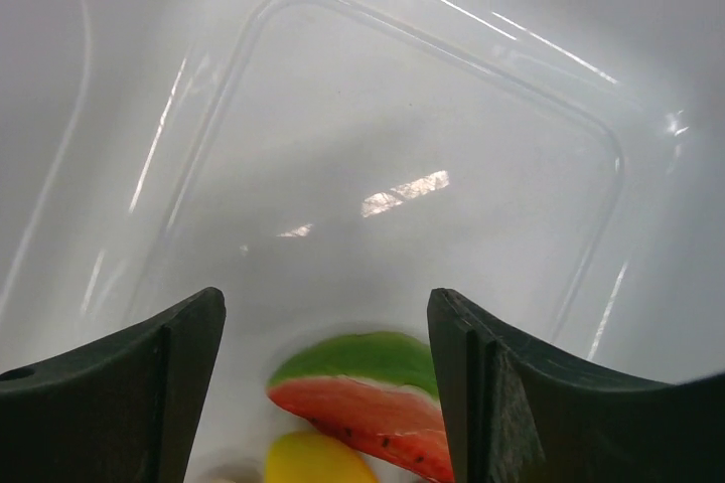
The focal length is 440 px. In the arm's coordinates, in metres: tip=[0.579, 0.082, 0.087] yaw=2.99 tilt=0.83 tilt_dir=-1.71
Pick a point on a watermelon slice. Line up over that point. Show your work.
Watermelon slice: at (355, 382)
Spot straight below the gripper: (329, 275)
Gap right in the picture ≈ 0.012 m
Gap up in the picture ≈ -0.043 m
Picture right, in the arm's axes = (cos(yaw), sin(yaw)) = (cos(2.99), sin(2.99)) = (-0.989, 0.151)
Picture up, in the arm's axes = (-sin(yaw), cos(yaw)) = (-0.151, -0.989)
Move = gap right × picture right + gap up × picture up = 0.012 × (-0.989, 0.151) + (-0.043) × (-0.151, -0.989) = (-0.005, 0.044) m
New position = tip + move = (0.579, 0.082) + (-0.005, 0.044) = (0.574, 0.126) m
Distance to move = √((-0.005)² + 0.044²) = 0.044 m
Lined up to begin with (within 0.02 m)? 0.044 ≥ 0.02, so no
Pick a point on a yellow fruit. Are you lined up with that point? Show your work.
Yellow fruit: at (311, 458)
Spot straight below the gripper: (329, 275)
Gap right in the picture ≈ -0.007 m
Gap up in the picture ≈ -0.077 m
Picture right, in the arm's axes = (cos(yaw), sin(yaw)) = (cos(2.99), sin(2.99)) = (-0.989, 0.151)
Picture up, in the arm's axes = (-sin(yaw), cos(yaw)) = (-0.151, -0.989)
Move = gap right × picture right + gap up × picture up = -0.007 × (-0.989, 0.151) + (-0.077) × (-0.151, -0.989) = (0.019, 0.075) m
New position = tip + move = (0.579, 0.082) + (0.019, 0.075) = (0.598, 0.157) m
Distance to move = √(0.019² + 0.075²) = 0.077 m
Lined up (within 0.02 m)? 0.077 ≥ 0.02, so no
